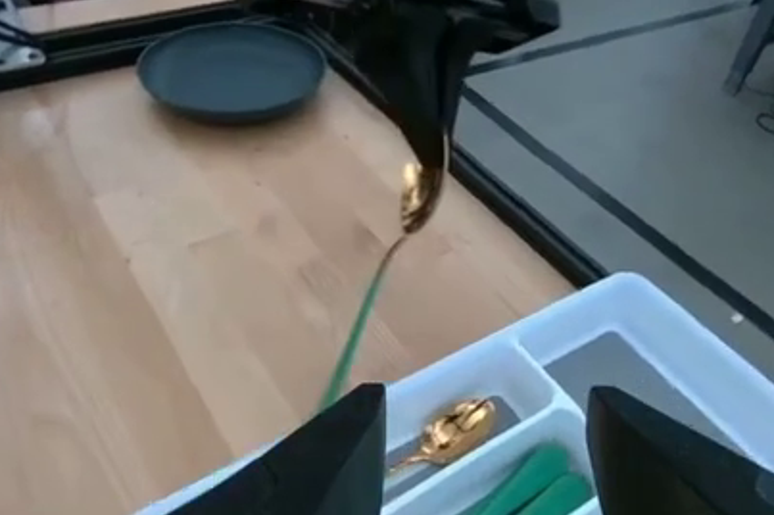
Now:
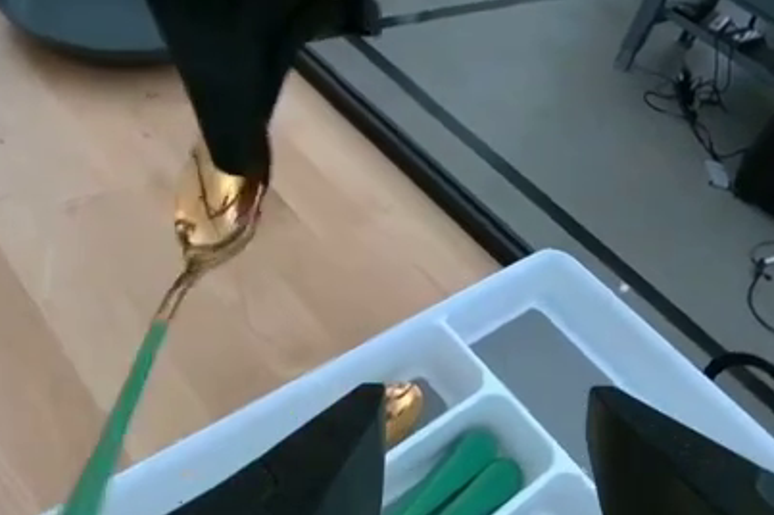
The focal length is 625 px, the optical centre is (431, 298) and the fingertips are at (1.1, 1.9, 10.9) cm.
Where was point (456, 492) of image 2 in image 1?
[527, 502]
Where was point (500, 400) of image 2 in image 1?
[568, 415]
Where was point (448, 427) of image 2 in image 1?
[519, 440]
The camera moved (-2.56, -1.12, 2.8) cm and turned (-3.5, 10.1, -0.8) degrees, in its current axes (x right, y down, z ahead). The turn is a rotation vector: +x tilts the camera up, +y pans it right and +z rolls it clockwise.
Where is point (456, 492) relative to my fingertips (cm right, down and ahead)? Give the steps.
Match in image 1: (527, 502)
Lens distortion: small
With the camera's turn undone = (527, 502) rotated by (3.5, -10.1, 0.8) degrees = (413, 459)
Disparity in x = 413 − 456 = -43 px
Pixels from centre = 413 − 431 = -18 px
Depth = (focal length × move right − pixels from centre × move ahead) / disparity = (625 × (-2.56) − (-18) × 2.8) / (-43) = (-1600 − (-50.4)) / (-43) = -1549.6 / (-43) = 36.0 cm
Right of the camera = (x − centre x) × depth / focal length = (456 − 431) × 36.0 / 625 = 1.4 cm
Down from the camera = (y − centre y) × depth / focal length = (492 − 298) × 36.0 / 625 = 11.2 cm
From the fingertips = (right, down, depth) − fingertips = (1.4, 11.2, 36.0) − (1.1, 1.9, 10.9) = (0.3, 9.3, 25.1) cm
Between the fingers? no
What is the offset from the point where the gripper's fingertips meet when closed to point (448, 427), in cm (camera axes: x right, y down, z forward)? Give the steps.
Match in image 1: (519, 440)
Lens distortion: small
With the camera's turn undone = (519, 440) rotated by (3.5, -10.1, 0.8) degrees = (406, 400)
Disparity in x = 406 − 448 = -42 px
Pixels from centre = 406 − 431 = -25 px
Depth = (focal length × move right − pixels from centre × move ahead) / disparity = (625 × (-2.56) − (-25) × 2.8) / (-42) = (-1600 − (-70)) / (-42) = -1530 / (-42) = 36.4 cm
Right of the camera = (x − centre x) × depth / focal length = (448 − 431) × 36.4 / 625 = 1.0 cm
Down from the camera = (y − centre y) × depth / focal length = (427 − 298) × 36.4 / 625 = 7.5 cm
From the fingertips = (right, down, depth) − fingertips = (1.0, 7.5, 36.4) − (1.1, 1.9, 10.9) = (-0.1, 5.6, 25.5) cm
Between the fingers? no
